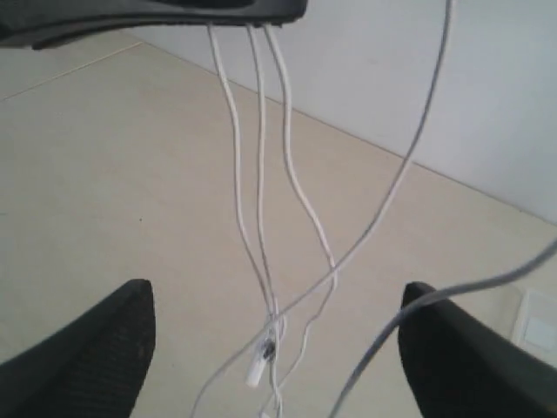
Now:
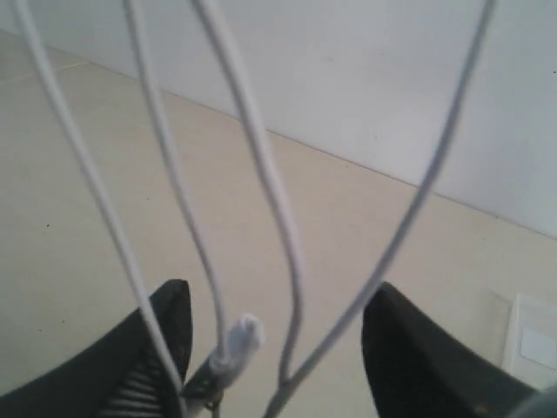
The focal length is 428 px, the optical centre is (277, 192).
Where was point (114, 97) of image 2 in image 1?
[172, 83]
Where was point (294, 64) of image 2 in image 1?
[340, 64]
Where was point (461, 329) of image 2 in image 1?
[477, 317]
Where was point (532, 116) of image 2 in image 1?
out of view
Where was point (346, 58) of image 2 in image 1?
[389, 64]
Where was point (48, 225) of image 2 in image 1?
[139, 218]
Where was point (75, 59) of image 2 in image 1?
[131, 40]
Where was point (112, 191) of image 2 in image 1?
[185, 185]
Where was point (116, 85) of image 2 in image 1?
[172, 70]
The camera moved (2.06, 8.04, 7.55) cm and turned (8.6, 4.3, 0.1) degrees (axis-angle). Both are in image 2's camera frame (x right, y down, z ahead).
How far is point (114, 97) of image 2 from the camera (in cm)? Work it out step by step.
Same point in image 1: (172, 83)
Lens distortion: small
With the camera's turn undone = (172, 83) rotated by (-8.6, -4.3, -0.1) degrees = (140, 148)
Shift in y = 148 - 97 = 51 px
Pixels from centre = 148 - 192 = -44 px
Depth = (focal length * move down - pixels from centre * move ahead) / shift = (428 * 8.04 - (-44) * 7.55) / 51 = (3441.12 - (-332.2)) / 51 = 3773.32 / 51 = 74.0 cm
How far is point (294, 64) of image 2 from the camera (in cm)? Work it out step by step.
Same point in image 1: (340, 64)
Lens distortion: small
With the camera's turn undone = (340, 64) rotated by (-8.6, -4.3, -0.1) degrees = (306, 132)
Shift in y = 132 - 64 = 68 px
Pixels from centre = 132 - 192 = -60 px
Depth = (focal length * move down - pixels from centre * move ahead) / shift = (428 * 8.04 - (-60) * 7.55) / 68 = (3441.12 - (-453)) / 68 = 3894.12 / 68 = 57.3 cm
